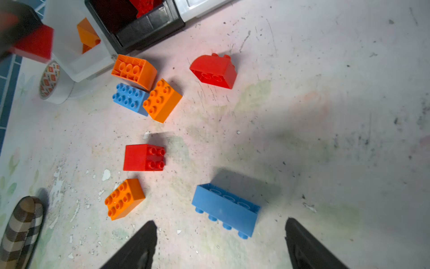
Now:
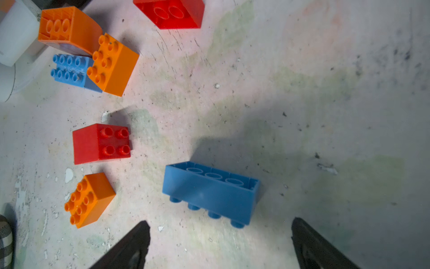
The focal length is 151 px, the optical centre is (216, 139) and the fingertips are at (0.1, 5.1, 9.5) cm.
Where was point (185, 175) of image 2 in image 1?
[209, 194]
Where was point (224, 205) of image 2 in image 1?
[235, 221]
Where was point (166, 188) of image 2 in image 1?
[195, 201]
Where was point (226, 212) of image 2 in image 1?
[236, 226]
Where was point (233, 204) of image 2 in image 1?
[241, 221]
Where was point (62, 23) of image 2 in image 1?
[133, 67]
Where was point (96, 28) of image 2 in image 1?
[154, 73]
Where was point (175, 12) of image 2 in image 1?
[216, 78]
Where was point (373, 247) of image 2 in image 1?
out of view
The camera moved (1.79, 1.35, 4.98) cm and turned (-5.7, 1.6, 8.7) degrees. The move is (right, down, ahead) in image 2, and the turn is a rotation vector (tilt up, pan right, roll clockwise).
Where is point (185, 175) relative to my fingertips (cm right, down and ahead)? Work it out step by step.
In image 1: (209, 194)
Lens distortion: small
With the camera's turn undone = (209, 194) rotated by (5.7, -1.6, -8.7) degrees = (212, 178)
Parallax in x = 212 - 185 = 27 px
Pixels from centre = 212 - 216 = -4 px
Depth = (focal length × move right - pixels from centre × move ahead) / parallax = (151 × 1.79 - (-4) × 4.98) / 27 = (270.29 - (-19.92)) / 27 = 290.21 / 27 = 10.7 cm
Right of the camera ≈ -2.2 cm
Down from the camera ≈ 2.4 cm
From the fingertips = (right, down, depth) - fingertips = (-2.2, 2.4, 10.7) - (0.1, 5.1, 9.5) = (-2.3, -2.7, 1.2) cm
Between the fingers? no
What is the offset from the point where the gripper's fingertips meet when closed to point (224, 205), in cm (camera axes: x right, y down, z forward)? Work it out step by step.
In image 1: (235, 221)
Lens distortion: small
With the camera's turn undone = (235, 221) rotated by (5.7, -1.6, -8.7) degrees = (240, 199)
Parallax in x = 240 - 224 = 16 px
Pixels from centre = 240 - 216 = 24 px
Depth = (focal length × move right - pixels from centre × move ahead) / parallax = (151 × 1.79 - 24 × 4.98) / 16 = (270.29 - 119.52) / 16 = 150.77 / 16 = 9.4 cm
Right of the camera ≈ 0.5 cm
Down from the camera ≈ 3.8 cm
From the fingertips = (right, down, depth) - fingertips = (0.5, 3.8, 9.4) - (0.1, 5.1, 9.5) = (0.4, -1.3, -0.1) cm
Between the fingers? maybe
